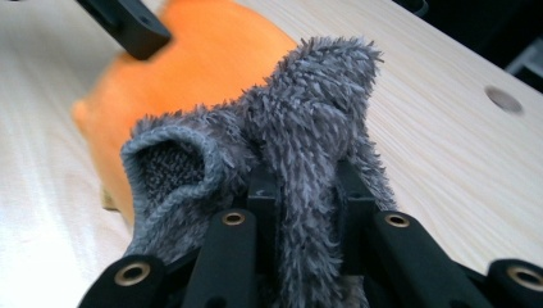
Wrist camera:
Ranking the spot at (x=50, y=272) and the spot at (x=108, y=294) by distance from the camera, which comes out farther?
the spot at (x=50, y=272)
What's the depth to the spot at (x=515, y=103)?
approx. 0.359 m
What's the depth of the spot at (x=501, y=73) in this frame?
approx. 0.404 m
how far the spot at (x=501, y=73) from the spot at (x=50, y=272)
approx. 0.550 m
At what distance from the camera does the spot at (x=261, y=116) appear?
approx. 0.084 m
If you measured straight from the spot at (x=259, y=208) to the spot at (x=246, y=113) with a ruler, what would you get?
approx. 0.032 m
